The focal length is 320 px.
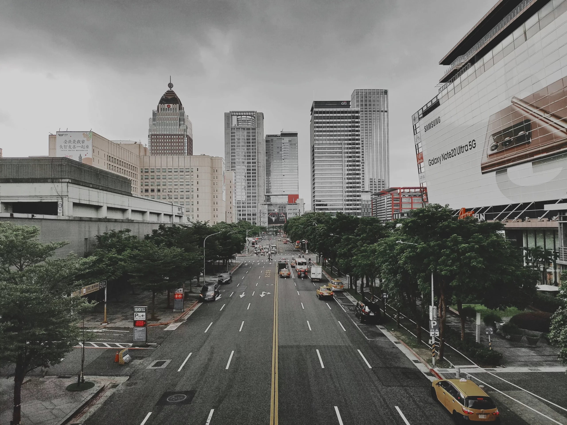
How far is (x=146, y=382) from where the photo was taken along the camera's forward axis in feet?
58.3

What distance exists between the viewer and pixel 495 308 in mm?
21688

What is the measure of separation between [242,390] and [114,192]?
135ft

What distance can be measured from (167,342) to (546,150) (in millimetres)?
52707

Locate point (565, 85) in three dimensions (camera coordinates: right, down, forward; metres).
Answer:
(35.91, -16.21, 41.22)

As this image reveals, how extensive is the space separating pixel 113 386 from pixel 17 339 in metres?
6.84

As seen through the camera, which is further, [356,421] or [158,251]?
[158,251]

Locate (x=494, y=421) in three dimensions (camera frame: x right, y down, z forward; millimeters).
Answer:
(8723, 8649, 13391)

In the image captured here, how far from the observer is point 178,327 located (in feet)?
93.7

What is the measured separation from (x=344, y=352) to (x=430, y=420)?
8.66 m

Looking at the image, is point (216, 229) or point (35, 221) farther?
point (216, 229)

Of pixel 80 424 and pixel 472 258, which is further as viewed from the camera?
pixel 472 258

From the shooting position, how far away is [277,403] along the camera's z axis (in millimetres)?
15312

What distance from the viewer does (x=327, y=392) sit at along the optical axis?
16438 mm

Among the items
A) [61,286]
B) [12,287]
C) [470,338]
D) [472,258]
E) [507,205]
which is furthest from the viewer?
[507,205]

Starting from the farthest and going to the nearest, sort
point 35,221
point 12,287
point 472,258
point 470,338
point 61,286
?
point 35,221, point 470,338, point 472,258, point 61,286, point 12,287

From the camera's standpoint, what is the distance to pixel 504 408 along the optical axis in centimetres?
1512

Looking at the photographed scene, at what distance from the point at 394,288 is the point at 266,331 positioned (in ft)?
35.9

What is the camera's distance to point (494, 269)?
20.2 m

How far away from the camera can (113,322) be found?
30188mm

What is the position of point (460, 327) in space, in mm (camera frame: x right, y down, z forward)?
(15353, 9925, 28016)

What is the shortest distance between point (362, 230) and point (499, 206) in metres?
33.6

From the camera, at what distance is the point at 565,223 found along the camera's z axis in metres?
37.1
